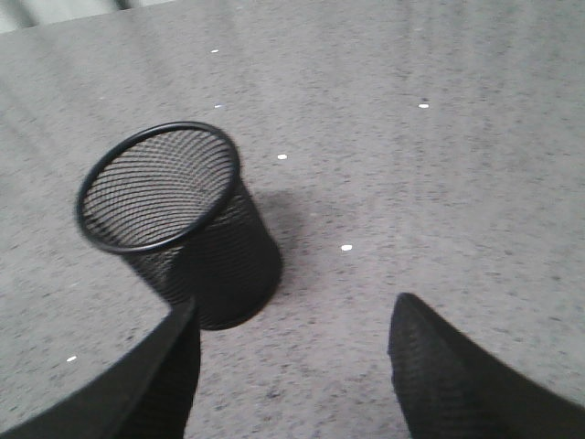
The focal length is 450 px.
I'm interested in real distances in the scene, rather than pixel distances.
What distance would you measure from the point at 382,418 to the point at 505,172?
0.584 feet

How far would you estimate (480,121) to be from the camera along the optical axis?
1.100 feet

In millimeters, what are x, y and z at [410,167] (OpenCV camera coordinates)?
(83, -30, 323)

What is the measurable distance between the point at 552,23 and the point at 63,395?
463 millimetres

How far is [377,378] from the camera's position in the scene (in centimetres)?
23.6

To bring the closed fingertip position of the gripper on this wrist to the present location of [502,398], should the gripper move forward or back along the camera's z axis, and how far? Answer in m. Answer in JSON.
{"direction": "back", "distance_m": 0.049}

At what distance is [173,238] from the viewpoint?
7.99 inches

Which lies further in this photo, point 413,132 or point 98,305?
point 413,132

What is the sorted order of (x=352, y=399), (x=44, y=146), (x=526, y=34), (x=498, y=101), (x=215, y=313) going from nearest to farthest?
(x=352, y=399), (x=215, y=313), (x=498, y=101), (x=526, y=34), (x=44, y=146)

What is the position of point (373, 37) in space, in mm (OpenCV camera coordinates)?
(75, -167, 438)

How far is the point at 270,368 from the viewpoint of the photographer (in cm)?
25.3

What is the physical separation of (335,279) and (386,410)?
0.081 meters

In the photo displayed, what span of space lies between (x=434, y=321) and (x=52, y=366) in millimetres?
273

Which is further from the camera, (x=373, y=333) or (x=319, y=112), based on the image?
(x=319, y=112)

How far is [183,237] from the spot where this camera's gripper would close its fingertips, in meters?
0.102

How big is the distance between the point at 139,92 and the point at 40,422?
0.456 meters

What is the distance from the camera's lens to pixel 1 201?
1.342 ft

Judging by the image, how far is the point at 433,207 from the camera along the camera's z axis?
296 mm

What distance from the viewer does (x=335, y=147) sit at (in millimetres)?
354

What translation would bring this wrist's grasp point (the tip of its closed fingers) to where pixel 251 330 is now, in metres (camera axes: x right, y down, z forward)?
(-0.027, 0.041, 0.153)

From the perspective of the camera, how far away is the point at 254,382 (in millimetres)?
249

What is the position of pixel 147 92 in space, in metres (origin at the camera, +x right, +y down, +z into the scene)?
(-0.155, -0.123, 0.471)

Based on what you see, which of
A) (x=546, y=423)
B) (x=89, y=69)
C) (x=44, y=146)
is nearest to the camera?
(x=546, y=423)

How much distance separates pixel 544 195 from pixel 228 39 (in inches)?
14.39

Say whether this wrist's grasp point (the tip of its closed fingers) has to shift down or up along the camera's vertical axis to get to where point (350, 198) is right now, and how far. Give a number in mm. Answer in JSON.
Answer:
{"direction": "up", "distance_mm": 40}

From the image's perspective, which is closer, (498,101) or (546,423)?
(546,423)

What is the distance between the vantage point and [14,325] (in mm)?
313
